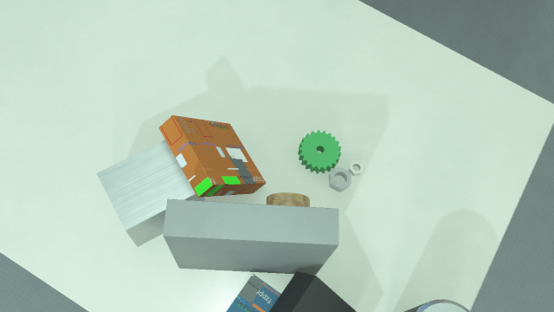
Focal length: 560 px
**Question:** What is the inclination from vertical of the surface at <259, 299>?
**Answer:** Around 90°.

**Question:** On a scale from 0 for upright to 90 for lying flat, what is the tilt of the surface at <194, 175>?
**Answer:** Around 53°.

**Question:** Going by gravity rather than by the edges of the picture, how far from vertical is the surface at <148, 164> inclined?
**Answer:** Around 90°.

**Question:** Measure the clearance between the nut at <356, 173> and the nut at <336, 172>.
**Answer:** Around 0.5 cm.

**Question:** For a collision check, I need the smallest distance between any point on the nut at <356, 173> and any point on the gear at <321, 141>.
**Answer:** Around 1.6 cm.

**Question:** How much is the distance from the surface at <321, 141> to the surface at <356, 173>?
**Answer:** Around 5.9 cm.

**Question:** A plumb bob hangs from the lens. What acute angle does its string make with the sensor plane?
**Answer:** Around 68°.

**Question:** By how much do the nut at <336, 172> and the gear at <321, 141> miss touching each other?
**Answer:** Around 0.4 cm.

